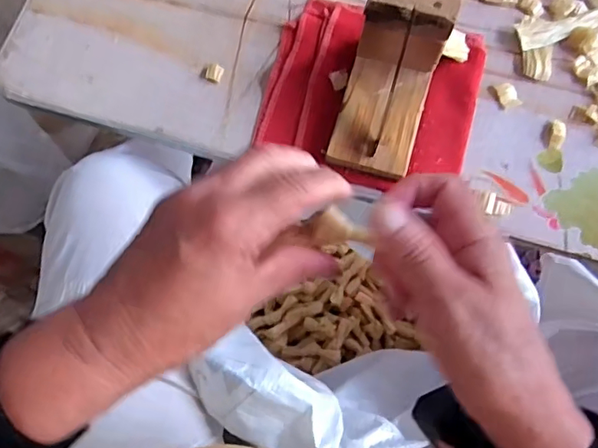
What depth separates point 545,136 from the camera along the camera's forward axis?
0.40 m

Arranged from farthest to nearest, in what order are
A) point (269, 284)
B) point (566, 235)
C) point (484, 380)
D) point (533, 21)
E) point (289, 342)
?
point (289, 342) → point (533, 21) → point (566, 235) → point (269, 284) → point (484, 380)

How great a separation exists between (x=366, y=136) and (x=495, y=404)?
220mm

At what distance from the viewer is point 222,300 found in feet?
0.74

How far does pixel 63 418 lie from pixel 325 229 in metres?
0.15

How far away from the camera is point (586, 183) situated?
1.291 feet

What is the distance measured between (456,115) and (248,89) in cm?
16.7

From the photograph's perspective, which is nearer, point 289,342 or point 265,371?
point 265,371

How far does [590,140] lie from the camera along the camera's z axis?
40.1 cm

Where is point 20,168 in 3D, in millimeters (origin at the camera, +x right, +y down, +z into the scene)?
(-328, -65, 603)

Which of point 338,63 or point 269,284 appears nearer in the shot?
point 269,284

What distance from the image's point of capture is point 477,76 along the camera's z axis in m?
0.41

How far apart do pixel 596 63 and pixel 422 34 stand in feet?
0.54

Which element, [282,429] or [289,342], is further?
[289,342]

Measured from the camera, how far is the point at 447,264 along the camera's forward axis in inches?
9.04

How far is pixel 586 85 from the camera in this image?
1.356ft

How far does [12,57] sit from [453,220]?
393mm

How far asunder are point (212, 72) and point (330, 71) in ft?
0.31

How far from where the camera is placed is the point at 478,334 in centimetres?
21.8

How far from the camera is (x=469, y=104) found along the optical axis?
0.41 m

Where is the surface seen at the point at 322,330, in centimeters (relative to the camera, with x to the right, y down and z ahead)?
(3.1, 14.1, 67.9)

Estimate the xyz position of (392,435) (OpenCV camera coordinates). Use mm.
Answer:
(80, 181, 438)

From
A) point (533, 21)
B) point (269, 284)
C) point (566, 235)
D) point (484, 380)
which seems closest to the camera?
point (484, 380)
